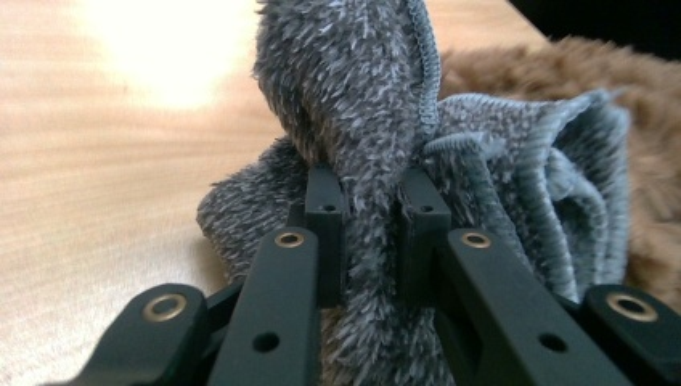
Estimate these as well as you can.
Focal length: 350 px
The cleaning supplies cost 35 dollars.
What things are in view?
A grey fuzzy cloth, a brown furry item, a light wooden surface and dark gripper fingers are in view.
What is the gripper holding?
The gripper is holding a grey fuzzy cloth between its fingers.
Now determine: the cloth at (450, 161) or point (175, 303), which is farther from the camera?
the cloth at (450, 161)
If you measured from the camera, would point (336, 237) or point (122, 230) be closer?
point (336, 237)
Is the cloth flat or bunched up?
The cloth is bunched up.
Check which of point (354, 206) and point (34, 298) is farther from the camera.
point (34, 298)
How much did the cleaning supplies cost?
The cleaning supplies cost 35 dollars.
